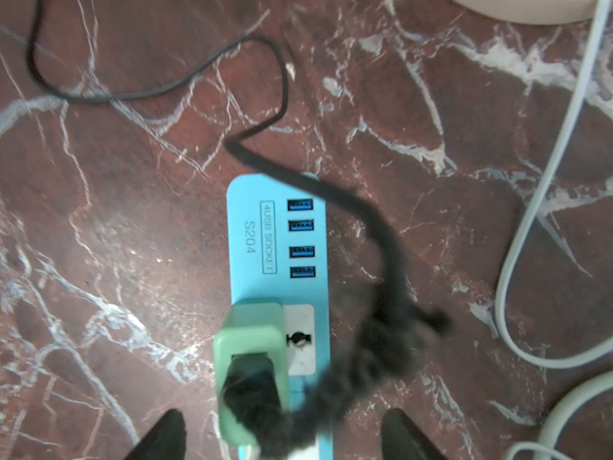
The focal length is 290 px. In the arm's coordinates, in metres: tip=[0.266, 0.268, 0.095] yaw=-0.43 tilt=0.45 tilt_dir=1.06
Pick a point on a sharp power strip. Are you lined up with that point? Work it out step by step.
Sharp power strip: at (246, 280)
Going straight down, the gripper lands at: (278, 343)
Offset right in the picture ≈ -0.018 m
Offset up in the picture ≈ 0.038 m
Picture right, in the arm's axes = (cos(yaw), sin(yaw)) = (cos(-0.43), sin(-0.43)) = (0.909, -0.417)
Picture up, in the arm's axes = (-sin(yaw), cos(yaw)) = (0.417, 0.909)
Move = offset right × picture right + offset up × picture up = -0.018 × (0.909, -0.417) + 0.038 × (0.417, 0.909) = (-0.001, 0.042) m
New position = tip + move = (0.266, 0.268) + (-0.001, 0.042) = (0.265, 0.310) m
Length of the move = √((-0.001)² + 0.042²) = 0.042 m
Lined up (within 0.02 m)? 0.042 ≥ 0.02, so no
